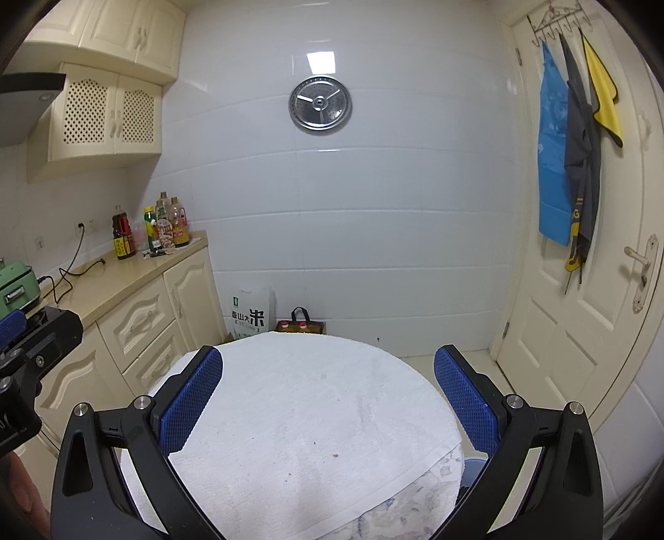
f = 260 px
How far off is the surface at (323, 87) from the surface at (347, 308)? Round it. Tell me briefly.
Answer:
~112 centimeters
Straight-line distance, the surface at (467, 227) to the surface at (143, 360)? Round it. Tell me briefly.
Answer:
Looks like 158 centimeters.
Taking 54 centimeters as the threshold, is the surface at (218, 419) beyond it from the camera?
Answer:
No.
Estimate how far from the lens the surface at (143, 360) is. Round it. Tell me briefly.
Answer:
74 centimeters from the camera.
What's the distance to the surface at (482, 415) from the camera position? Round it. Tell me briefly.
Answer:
Around 7 centimeters.
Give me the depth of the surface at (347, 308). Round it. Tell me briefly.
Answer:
Approximately 135 centimeters.
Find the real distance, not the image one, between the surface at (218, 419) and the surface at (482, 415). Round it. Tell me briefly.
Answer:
approx 41 centimeters
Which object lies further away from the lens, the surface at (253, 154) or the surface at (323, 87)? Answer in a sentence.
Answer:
It would be the surface at (253, 154).
